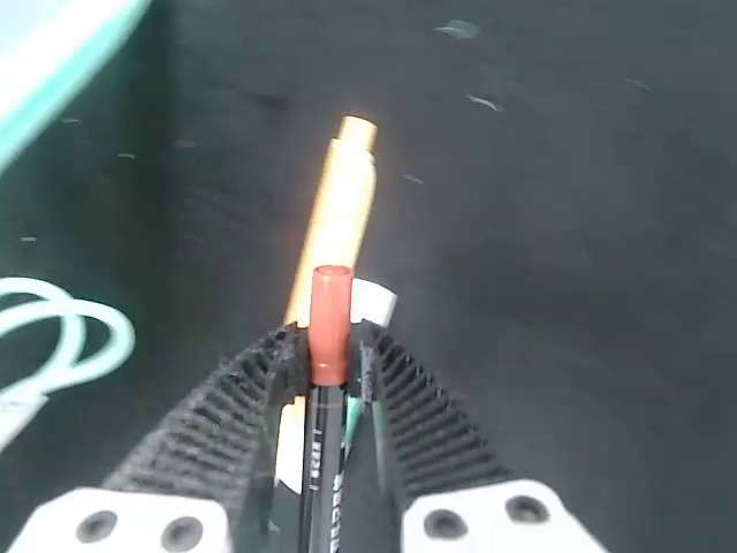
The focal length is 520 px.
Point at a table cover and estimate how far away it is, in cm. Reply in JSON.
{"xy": [553, 173], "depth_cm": 21.4}
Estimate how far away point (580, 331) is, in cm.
21.7
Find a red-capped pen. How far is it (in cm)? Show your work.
Pixel: (328, 305)
Endpoints: (305, 408), (346, 410)
Span in pixels = √((346 - 305)² + (410 - 408)²) = 41 px
True span ≈ 1.0 cm
Depth = focal length × true span / span in pixels = 520 × 1.0 / 41 = 12.7 cm
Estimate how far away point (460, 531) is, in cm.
7.5
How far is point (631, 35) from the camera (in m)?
0.215
